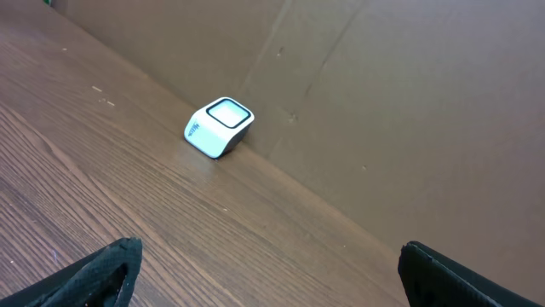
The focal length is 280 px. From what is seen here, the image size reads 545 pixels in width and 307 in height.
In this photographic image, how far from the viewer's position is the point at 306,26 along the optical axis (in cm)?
60.1

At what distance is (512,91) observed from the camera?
0.494m

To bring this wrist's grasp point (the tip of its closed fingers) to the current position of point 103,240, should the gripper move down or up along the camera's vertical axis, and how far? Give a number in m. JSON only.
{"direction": "down", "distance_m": 0.056}

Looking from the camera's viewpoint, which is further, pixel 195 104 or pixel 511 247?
pixel 195 104

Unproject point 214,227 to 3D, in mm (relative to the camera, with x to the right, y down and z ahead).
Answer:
(-78, 104, 385)

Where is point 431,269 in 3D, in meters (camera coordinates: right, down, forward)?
(0.045, 0.033, 0.076)

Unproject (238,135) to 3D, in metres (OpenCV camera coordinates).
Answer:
(-0.065, -0.035, 0.561)

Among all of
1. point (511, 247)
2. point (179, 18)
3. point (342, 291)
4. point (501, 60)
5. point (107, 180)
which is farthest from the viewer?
point (179, 18)

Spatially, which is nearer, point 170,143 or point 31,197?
point 31,197

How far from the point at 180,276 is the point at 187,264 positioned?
0.063ft

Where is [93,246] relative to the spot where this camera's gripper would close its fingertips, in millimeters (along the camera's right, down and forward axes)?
(-176, 59, 179)

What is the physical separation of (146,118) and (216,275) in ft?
1.183

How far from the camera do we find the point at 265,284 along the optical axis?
1.135 feet

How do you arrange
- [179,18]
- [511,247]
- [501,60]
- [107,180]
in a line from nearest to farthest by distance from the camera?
[107,180]
[501,60]
[511,247]
[179,18]

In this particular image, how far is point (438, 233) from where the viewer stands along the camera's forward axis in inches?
23.06

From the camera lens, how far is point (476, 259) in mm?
568

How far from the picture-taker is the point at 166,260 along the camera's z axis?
303mm

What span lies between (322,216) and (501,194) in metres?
0.349

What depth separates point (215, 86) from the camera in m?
0.710

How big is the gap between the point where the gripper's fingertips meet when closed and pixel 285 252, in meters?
0.343

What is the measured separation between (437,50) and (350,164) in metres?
0.279

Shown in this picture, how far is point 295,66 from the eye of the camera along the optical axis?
2.058 feet

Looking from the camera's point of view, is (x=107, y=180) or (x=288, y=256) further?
(x=288, y=256)

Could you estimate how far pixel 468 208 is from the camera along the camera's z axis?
1.825 ft

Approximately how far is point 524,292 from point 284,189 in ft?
1.704

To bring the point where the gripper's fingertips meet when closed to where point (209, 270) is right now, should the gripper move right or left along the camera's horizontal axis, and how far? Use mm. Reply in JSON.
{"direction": "left", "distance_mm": 70}

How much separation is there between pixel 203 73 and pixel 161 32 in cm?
16.8
